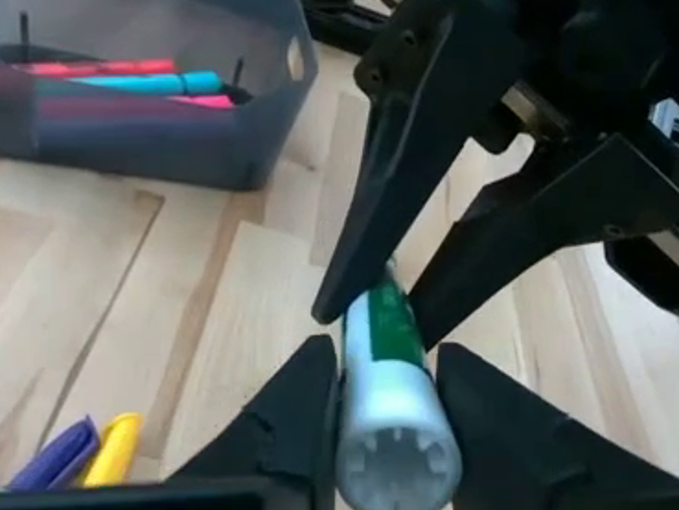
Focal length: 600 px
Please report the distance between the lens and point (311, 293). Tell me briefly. The camera is separated from point (311, 293) by 325 mm.
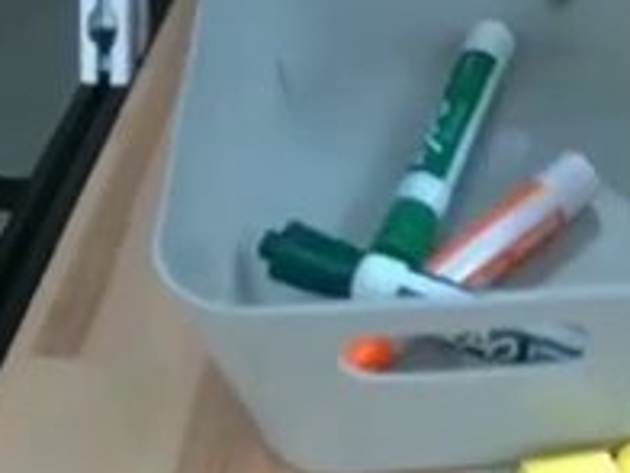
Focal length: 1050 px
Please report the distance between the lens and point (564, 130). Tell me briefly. The camera is separated from point (564, 130) by 369 mm.
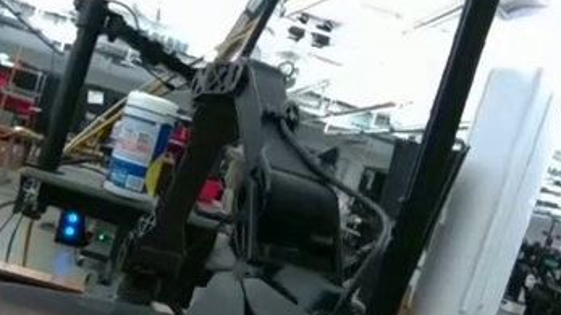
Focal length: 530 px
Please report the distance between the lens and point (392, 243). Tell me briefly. The camera is separated from point (392, 243) by 793 mm.
